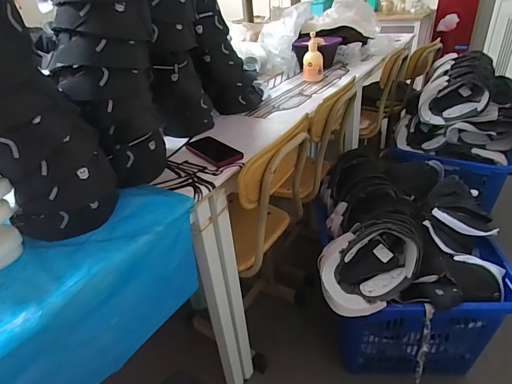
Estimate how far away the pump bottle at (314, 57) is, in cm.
135.6
